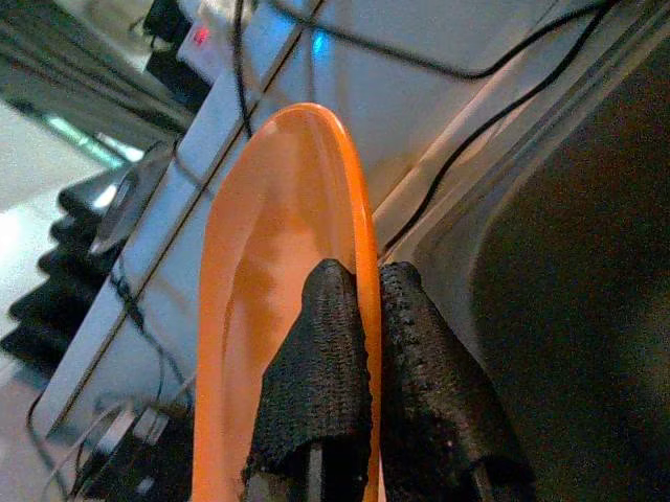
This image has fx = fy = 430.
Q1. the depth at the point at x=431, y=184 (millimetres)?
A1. 408 mm

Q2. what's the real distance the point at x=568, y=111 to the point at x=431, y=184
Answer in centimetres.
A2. 14 cm

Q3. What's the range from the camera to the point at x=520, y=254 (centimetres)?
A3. 29 cm

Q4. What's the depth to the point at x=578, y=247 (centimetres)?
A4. 30 cm

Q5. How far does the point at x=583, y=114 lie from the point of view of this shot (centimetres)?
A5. 29 cm

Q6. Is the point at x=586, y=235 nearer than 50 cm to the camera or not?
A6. Yes

